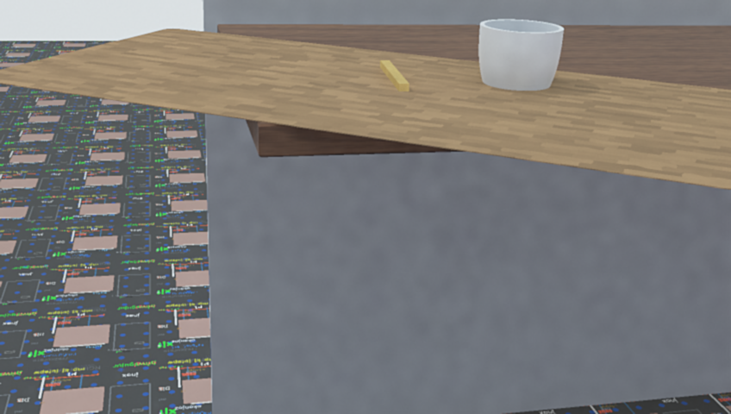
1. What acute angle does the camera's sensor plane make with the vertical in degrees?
approx. 20 degrees
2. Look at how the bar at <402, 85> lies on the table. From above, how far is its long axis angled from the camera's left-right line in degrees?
approx. 82 degrees
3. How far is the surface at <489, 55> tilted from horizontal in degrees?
approx. 85 degrees
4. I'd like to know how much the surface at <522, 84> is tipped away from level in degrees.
approx. 75 degrees
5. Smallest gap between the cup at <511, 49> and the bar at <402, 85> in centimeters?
approx. 8.2cm
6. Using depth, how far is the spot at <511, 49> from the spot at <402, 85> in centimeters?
approx. 11.3cm
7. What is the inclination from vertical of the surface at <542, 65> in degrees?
approx. 7 degrees
